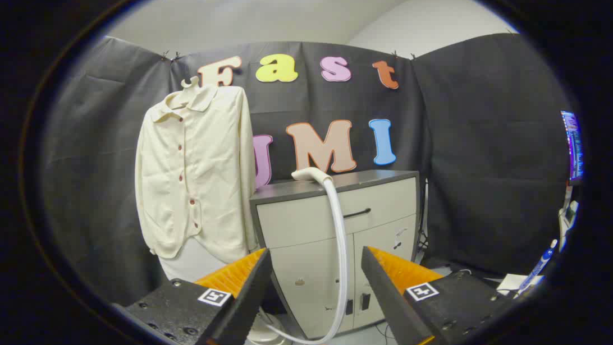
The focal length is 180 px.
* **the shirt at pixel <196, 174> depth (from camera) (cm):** 44.6
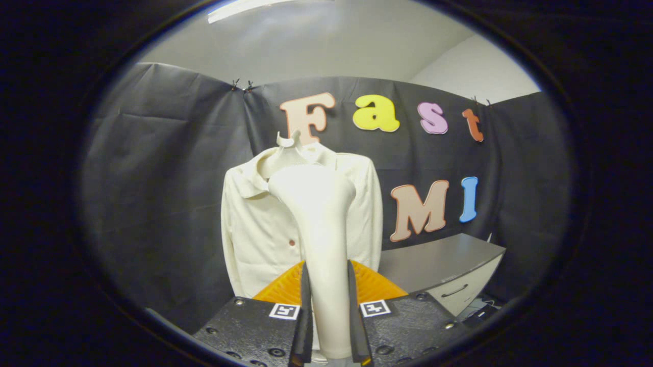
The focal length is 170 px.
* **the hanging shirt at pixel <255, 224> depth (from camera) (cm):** 35.5
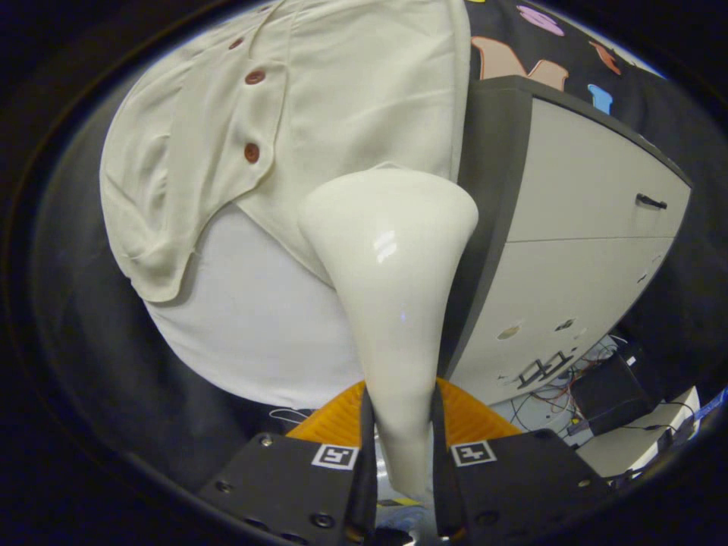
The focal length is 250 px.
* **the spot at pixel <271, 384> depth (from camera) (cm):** 29.0
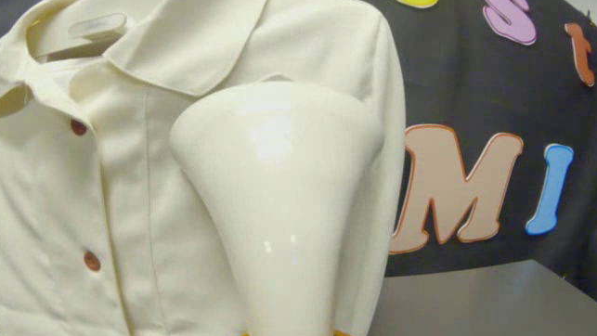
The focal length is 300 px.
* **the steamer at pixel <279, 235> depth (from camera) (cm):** 11.4
